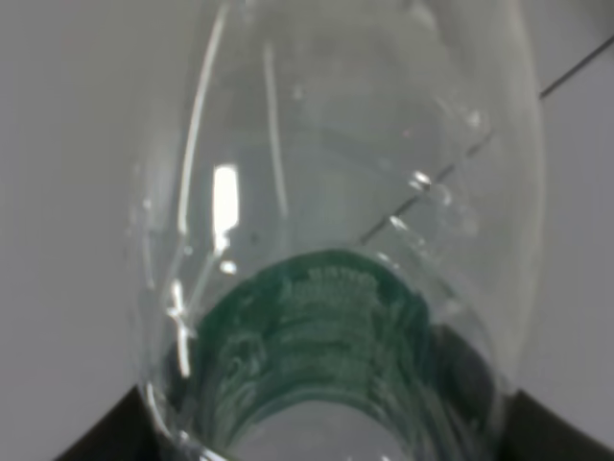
How far is the point at x=590, y=192 to the point at x=592, y=315 (mm)? -> Around 93 millimetres
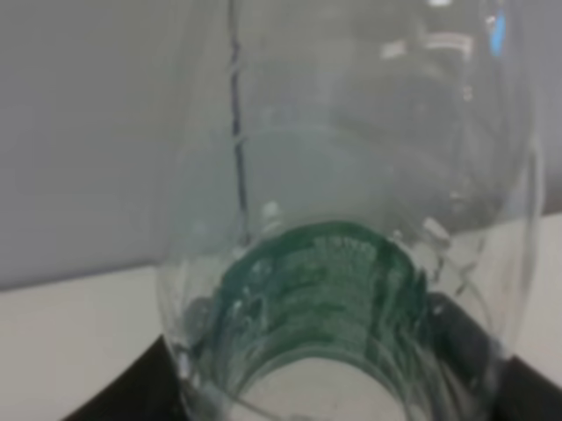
How far is the point at x=54, y=18 to the point at x=140, y=59 (mm)? -> Around 45 millimetres
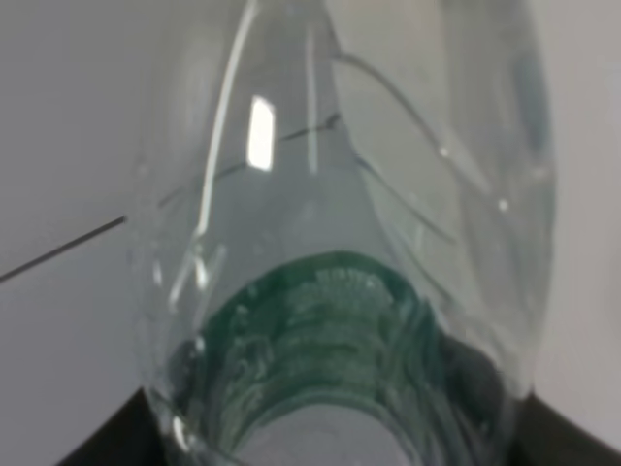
How far is the point at x=608, y=321 to the point at x=90, y=364 (mm)? -> Around 252 millimetres
